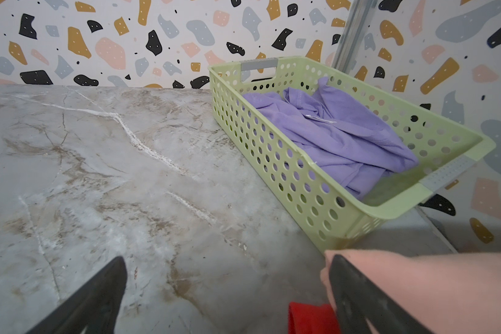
Prompt: In this wrist-cam shot, is the pale green basket at column 334, row 218 on the left or the right side of the fingers?
Response: Confirmed: right.

